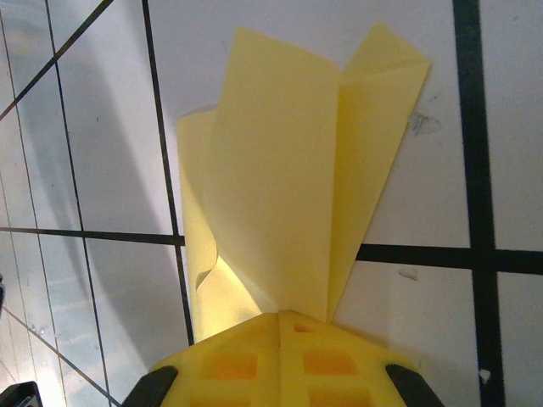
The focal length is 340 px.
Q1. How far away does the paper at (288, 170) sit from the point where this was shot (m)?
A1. 0.084m

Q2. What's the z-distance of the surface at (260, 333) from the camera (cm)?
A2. 7.7cm

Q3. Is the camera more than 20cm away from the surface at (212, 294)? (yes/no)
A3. No

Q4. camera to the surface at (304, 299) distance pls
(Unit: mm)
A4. 87mm

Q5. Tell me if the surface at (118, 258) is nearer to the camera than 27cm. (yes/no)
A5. Yes

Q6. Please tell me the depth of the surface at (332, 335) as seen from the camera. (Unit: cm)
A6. 7.5cm

